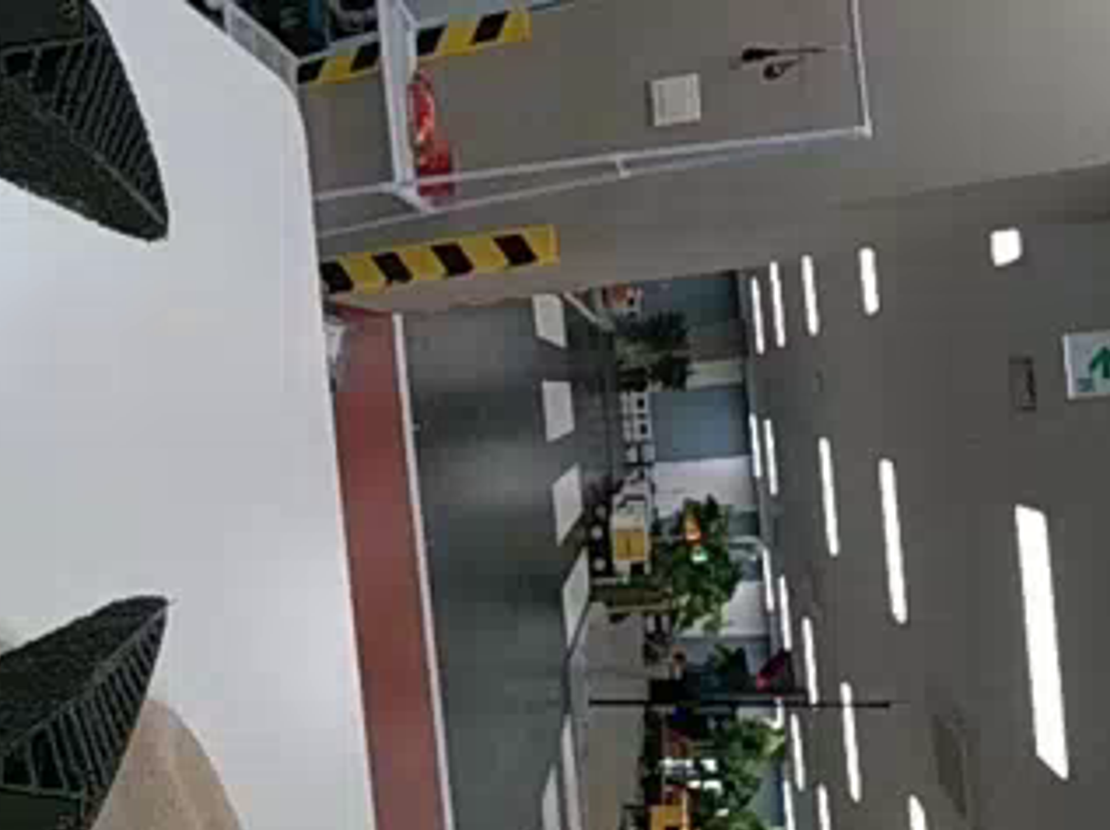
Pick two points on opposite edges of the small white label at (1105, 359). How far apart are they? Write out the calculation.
True span ≈ 21.8 cm
Edge pixels: (1104, 334), (1109, 397)
Apparent span = √((1109 − 1104)² + (397 − 334)²) = 63 px
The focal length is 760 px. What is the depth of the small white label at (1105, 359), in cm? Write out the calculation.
Depth = focal length × true span / apparent span = 760 × 21.8 / 63 = 263.0 cm
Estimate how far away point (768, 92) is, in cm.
198.2
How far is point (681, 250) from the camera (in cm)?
233.3
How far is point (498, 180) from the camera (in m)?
2.151
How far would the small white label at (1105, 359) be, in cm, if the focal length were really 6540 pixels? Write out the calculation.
Depth = focal length × true span / apparent span = 6540 × 21.8 / 63 = 2263.0 cm
